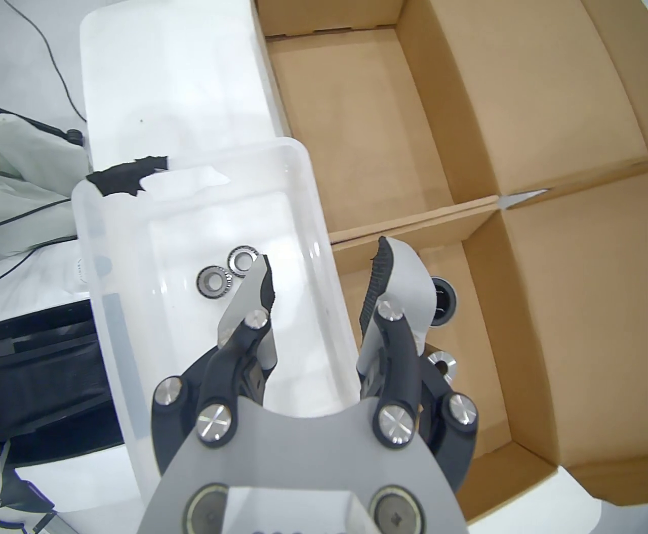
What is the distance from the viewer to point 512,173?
0.253 metres

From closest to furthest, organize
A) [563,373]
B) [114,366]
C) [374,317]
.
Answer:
1. [374,317]
2. [114,366]
3. [563,373]

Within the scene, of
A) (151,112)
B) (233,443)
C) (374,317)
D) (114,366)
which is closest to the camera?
(233,443)

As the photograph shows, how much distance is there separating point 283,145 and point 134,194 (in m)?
0.142

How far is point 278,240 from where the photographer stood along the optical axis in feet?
0.964

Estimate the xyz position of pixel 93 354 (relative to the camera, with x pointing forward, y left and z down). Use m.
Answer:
(0.529, 0.510, 0.231)

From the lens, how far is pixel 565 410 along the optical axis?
0.232 m

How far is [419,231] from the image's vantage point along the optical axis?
247 mm

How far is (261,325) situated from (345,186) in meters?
0.251

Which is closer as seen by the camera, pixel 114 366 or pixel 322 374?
pixel 114 366

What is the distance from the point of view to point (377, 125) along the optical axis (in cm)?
31.7

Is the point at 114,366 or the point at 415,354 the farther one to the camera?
the point at 114,366

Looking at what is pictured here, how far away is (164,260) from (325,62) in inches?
12.89

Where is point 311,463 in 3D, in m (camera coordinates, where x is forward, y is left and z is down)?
(0.051, 0.001, 0.046)

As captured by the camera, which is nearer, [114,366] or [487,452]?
[114,366]

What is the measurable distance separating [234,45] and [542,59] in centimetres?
38.5

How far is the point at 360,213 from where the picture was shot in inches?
11.91

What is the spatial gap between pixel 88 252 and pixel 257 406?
0.210 meters

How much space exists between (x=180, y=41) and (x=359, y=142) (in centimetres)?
27.3

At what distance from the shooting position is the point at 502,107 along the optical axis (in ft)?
0.844

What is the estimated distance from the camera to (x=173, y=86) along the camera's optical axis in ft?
0.980

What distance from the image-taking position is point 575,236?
22.6 cm

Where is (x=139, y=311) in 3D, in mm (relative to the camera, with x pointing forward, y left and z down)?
(269, 199, 64)
